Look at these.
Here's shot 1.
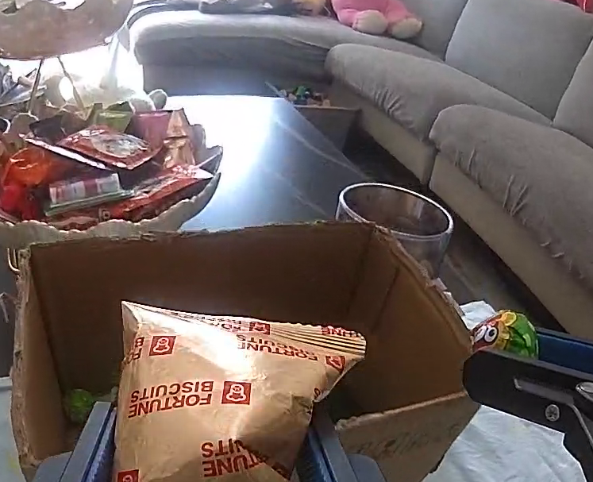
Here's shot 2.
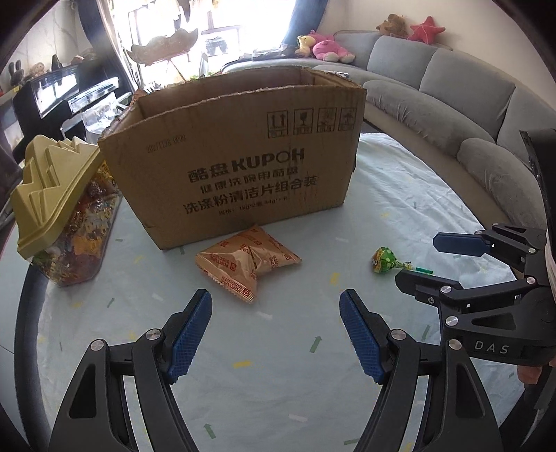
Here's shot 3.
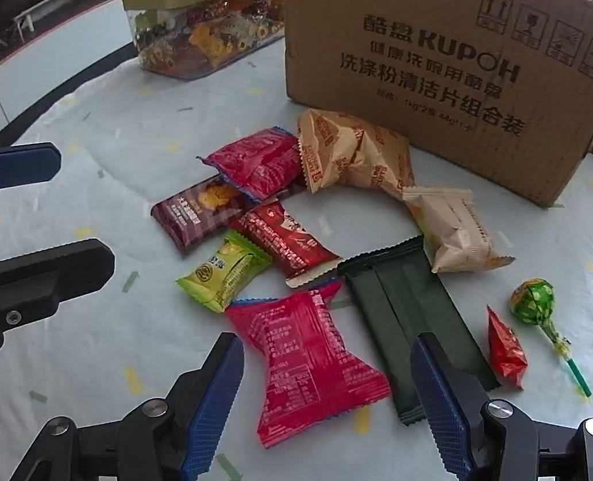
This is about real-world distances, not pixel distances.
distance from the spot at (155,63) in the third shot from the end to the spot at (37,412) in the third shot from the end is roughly 173 cm
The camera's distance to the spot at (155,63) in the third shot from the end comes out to 170 cm.
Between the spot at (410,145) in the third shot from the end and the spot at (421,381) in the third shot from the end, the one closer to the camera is the spot at (421,381) in the third shot from the end.
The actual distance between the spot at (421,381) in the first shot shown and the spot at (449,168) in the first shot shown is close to 110 cm.
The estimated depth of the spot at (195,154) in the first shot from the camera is 52 cm.
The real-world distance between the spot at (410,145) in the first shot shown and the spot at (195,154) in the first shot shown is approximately 106 cm.
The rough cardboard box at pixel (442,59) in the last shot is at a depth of 18 cm.
